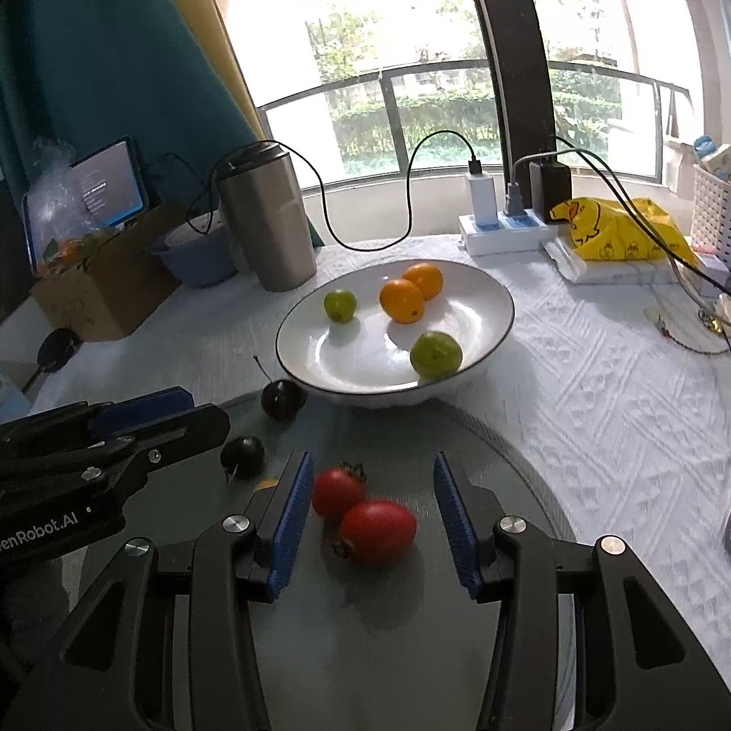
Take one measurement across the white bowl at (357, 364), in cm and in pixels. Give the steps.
Real span ≈ 16.8 cm
Opposite edges: (275, 347), (513, 320)
Apparent span = sqrt((513 - 275)^2 + (347 - 320)^2) = 240 px
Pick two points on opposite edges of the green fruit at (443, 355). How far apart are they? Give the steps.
Real span ≈ 3.2 cm
Opposite edges: (410, 355), (462, 355)
Apparent span = 462 - 410 = 52 px
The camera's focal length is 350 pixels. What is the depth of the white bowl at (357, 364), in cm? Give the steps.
Distance = focal length * real span / apparent span = 350 * 16.8 / 240 = 24.5 cm
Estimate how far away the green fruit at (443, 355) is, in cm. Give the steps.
Distance = focal length * real span / apparent span = 350 * 3.2 / 52 = 21.5 cm
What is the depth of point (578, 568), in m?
0.060
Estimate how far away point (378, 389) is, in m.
0.226
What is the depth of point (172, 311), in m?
0.424
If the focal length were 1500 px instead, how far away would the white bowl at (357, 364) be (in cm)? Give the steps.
Distance = focal length * real span / apparent span = 1500 * 16.8 / 240 = 105.0 cm
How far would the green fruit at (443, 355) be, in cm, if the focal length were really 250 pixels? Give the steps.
Distance = focal length * real span / apparent span = 250 * 3.2 / 52 = 15.4 cm
